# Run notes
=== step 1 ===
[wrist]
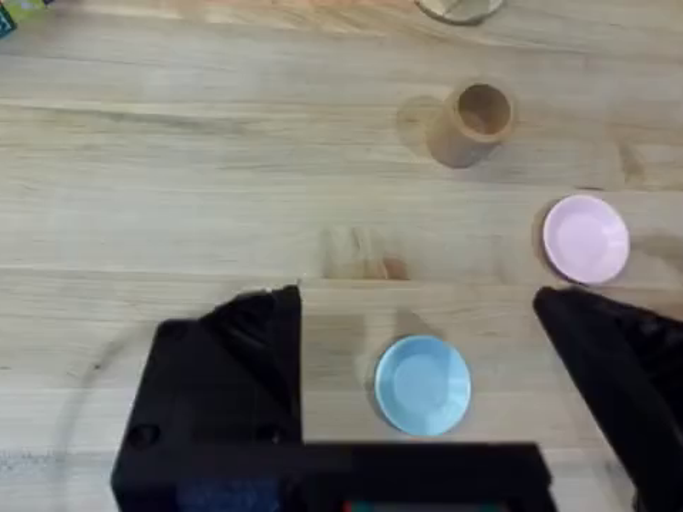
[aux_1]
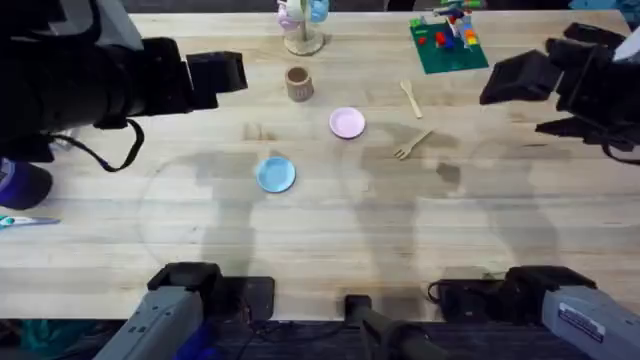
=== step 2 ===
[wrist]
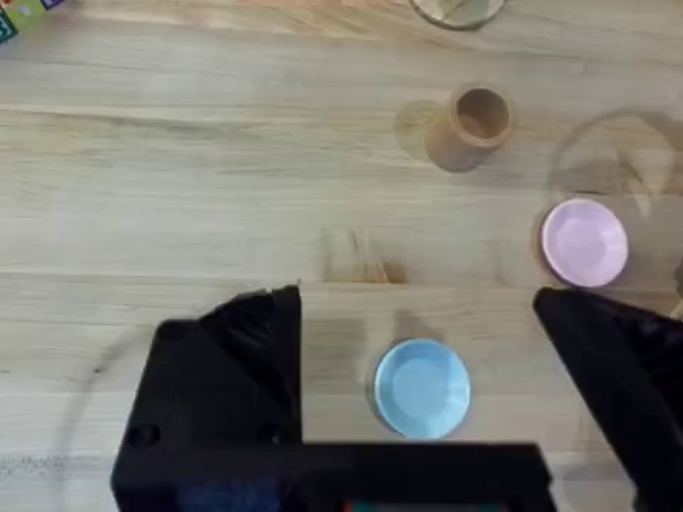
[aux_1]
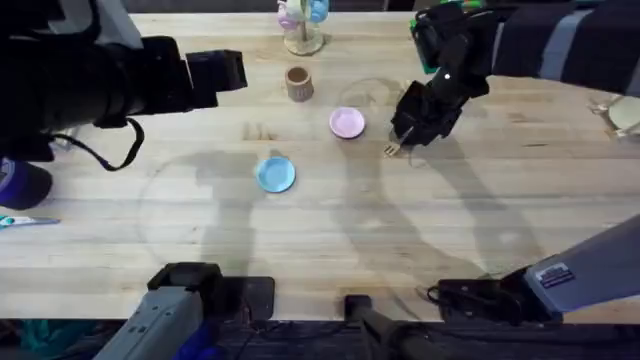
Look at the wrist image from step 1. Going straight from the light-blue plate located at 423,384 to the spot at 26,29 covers 45.1 cm.
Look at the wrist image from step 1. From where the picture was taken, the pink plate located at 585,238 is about 47.9 cm away.
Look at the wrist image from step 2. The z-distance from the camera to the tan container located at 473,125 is 45.6 cm.
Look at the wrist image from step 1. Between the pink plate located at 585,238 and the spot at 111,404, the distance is 42.4 cm.
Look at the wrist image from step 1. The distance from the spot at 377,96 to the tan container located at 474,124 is 8.9 cm.
